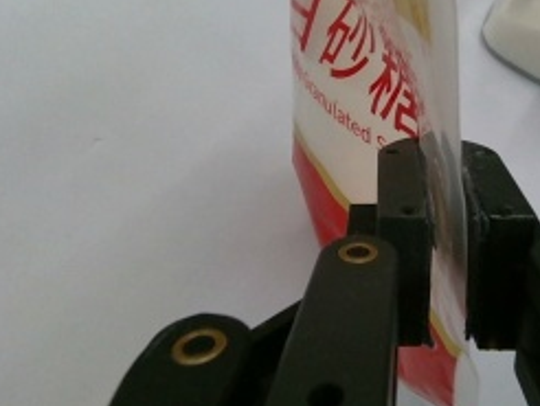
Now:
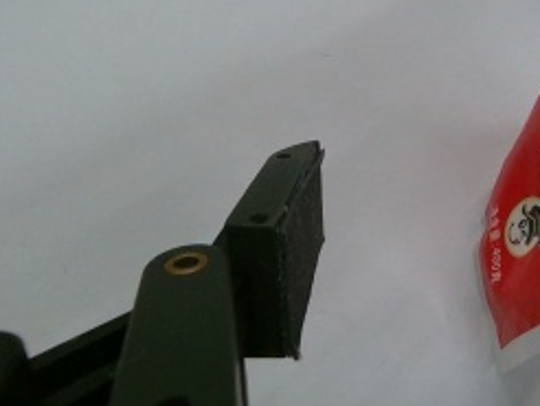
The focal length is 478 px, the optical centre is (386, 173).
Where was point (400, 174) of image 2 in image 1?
[197, 274]
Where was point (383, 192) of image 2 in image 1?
[176, 302]
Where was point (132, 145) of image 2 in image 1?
out of view
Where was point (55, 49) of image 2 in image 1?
out of view
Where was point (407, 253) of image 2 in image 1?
hidden
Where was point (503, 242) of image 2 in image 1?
hidden
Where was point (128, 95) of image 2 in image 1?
out of view
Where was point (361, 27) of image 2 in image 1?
[139, 92]
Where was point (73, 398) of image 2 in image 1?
on the gripper
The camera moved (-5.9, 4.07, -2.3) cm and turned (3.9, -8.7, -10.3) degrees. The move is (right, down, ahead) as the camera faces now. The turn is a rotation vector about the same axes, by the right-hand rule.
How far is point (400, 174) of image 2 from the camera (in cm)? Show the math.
Match in image 1: (197, 274)
Lens distortion: small
With the camera's turn undone = (197, 274) rotated by (-3.9, 8.7, 10.3) degrees = (257, 274)
Disparity in x = 257 − 400 = -143 px
Pixels from centre = 257 − 386 = -129 px
Depth = (focal length × move right − pixels from centre × move ahead) ÷ disparity = (478 × (-5.9) − (-129) × (-2.3)) ÷ (-143) = (-2820.2 − 296.7) ÷ (-143) = -3116.9 ÷ (-143) = 21.8 cm
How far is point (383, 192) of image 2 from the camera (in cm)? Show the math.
Match in image 1: (176, 302)
Lens distortion: small
With the camera's turn undone = (176, 302) rotated by (-3.9, 8.7, 10.3) degrees = (233, 297)
Disparity in x = 233 − 383 = -150 px
Pixels from centre = 233 − 386 = -153 px
Depth = (focal length × move right − pixels from centre × move ahead) ÷ disparity = (478 × (-5.9) − (-153) × (-2.3)) ÷ (-150) = (-2820.2 − 351.9) ÷ (-150) = -3172.1 ÷ (-150) = 21.1 cm
